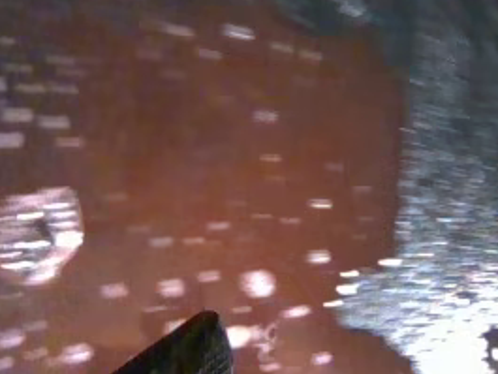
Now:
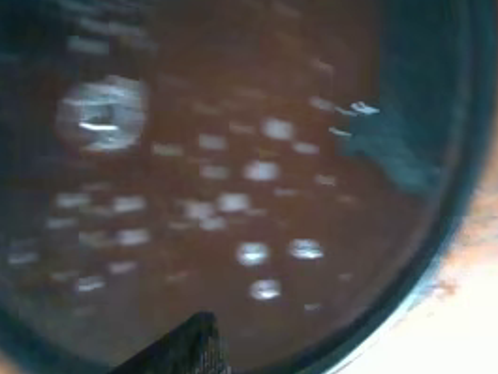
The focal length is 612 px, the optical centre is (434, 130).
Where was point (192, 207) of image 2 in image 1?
hidden
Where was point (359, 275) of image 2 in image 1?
out of view
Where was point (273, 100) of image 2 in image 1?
[249, 237]
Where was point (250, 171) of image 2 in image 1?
[226, 330]
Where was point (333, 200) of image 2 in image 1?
out of view
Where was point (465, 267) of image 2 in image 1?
out of view
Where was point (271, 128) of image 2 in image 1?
[249, 275]
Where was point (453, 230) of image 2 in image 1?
out of view
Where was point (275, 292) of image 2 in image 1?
out of view
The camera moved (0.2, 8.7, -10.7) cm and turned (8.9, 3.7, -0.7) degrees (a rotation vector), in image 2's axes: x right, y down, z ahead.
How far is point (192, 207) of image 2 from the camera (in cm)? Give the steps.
Same point in image 1: hidden, so can't triangulate
Estimated depth ≈ 32.1 cm
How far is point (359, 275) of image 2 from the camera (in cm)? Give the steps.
Same point in image 1: out of view, so can't triangulate
Estimated depth ≈ 29.9 cm
